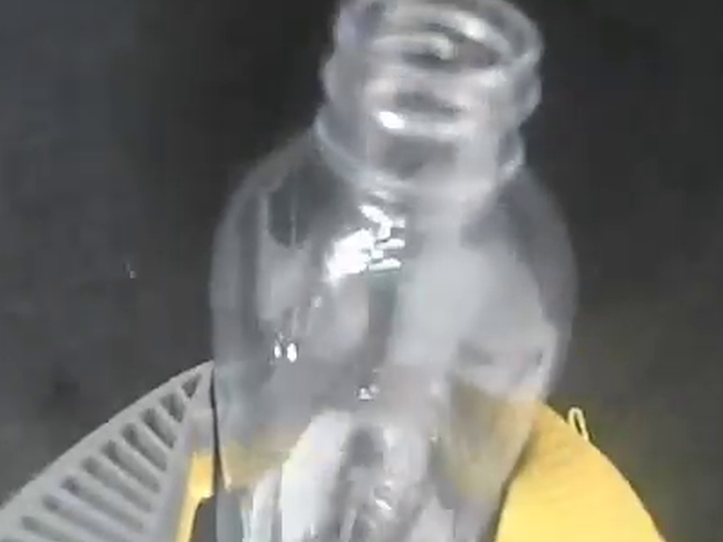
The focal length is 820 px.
What is the depth value of the surface at (172, 364)?
(A) 61 mm
(B) 132 mm
(B) 132 mm
What is the depth value of the surface at (188, 304)?
(A) 123 mm
(B) 173 mm
(C) 87 mm
(D) 61 mm
(A) 123 mm
What is the depth value of the surface at (145, 459)?
(A) 105 mm
(B) 491 mm
(C) 1063 mm
(D) 227 mm
(A) 105 mm
